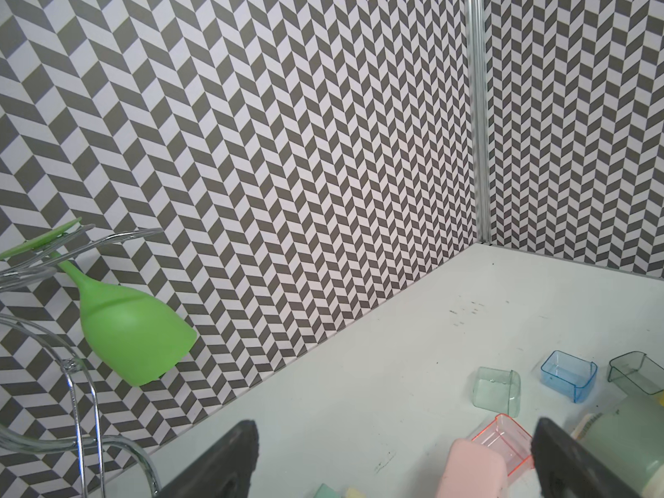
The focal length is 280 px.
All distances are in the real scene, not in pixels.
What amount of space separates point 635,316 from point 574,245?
0.27m

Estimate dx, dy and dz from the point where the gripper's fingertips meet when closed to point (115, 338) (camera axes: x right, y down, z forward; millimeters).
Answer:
(-235, 31, 236)

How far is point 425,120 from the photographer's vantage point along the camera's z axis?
0.64m

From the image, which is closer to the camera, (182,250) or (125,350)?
(125,350)

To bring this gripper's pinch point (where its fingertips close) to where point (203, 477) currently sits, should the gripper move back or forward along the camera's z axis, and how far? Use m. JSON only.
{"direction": "back", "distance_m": 0.021}

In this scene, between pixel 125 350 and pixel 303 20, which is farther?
pixel 303 20

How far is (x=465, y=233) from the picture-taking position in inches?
31.07

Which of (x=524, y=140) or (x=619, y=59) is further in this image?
(x=524, y=140)

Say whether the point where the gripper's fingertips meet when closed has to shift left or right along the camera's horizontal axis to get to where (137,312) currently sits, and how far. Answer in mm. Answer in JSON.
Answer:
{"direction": "left", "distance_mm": 222}

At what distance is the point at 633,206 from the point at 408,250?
48.4cm

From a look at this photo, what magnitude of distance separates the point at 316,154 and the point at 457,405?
18.06 inches

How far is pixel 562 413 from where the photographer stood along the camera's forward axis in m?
0.30

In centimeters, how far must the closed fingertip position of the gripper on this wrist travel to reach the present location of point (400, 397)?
37.4

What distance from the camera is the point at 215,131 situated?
0.46m

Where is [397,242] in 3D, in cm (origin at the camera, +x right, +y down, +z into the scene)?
(16.7, -1.2, 67.0)

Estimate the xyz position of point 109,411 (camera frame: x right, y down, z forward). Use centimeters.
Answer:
(-32.4, 22.8, 46.6)

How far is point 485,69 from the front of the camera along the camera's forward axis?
0.66 meters

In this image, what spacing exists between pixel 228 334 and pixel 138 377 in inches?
7.32

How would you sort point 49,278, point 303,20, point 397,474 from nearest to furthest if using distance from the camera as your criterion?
point 397,474, point 49,278, point 303,20

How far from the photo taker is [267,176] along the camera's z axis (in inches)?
19.95

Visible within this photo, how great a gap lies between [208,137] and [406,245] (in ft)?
1.49

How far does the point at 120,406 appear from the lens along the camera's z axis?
18.50 inches

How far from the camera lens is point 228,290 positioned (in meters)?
0.51

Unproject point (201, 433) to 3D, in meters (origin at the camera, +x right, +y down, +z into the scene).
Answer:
(-0.216, 0.295, 0.500)

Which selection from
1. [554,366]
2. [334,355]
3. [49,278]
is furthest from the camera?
[334,355]

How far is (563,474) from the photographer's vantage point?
2.36 inches

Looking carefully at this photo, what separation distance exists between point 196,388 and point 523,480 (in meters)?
0.51
